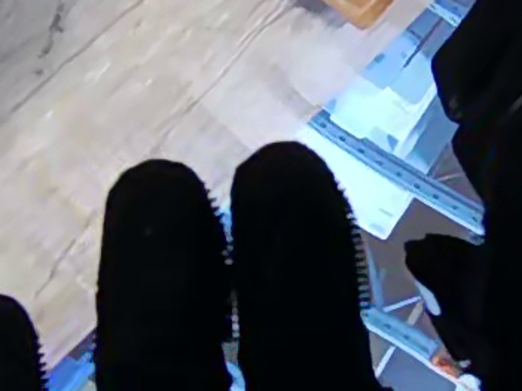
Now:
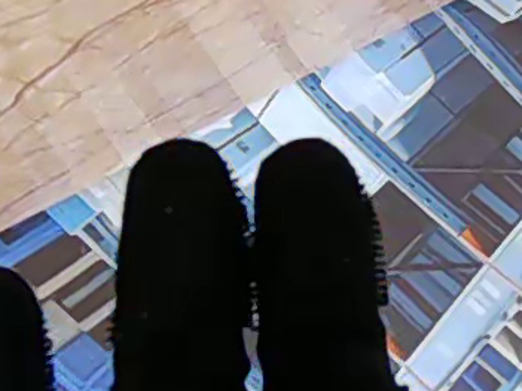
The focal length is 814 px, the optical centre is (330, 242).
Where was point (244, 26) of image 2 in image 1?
[240, 120]
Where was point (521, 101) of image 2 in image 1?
out of view
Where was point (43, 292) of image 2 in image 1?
out of view
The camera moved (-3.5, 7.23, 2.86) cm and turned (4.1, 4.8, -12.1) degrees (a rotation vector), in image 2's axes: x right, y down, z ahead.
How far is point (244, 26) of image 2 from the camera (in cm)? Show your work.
Match in image 1: (240, 120)
Lens distortion: small
Corrected for the turn = (240, 120) rotated by (-4.1, -4.8, 12.1) degrees = (193, 154)
Disparity in y = 154 − 26 = 128 px
Pixels from centre = 154 − 242 = -88 px
Depth = (focal length × move down − pixels from centre × move ahead) / disparity = (814 × 7.23 − (-88) × 2.86) / 128 = (5885.22 − (-251.68)) / 128 = 6136.9 / 128 = 47.9 cm
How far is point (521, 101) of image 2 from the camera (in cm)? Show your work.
Match in image 1: out of view, so can't triangulate
Estimated depth ≈ 83.7 cm
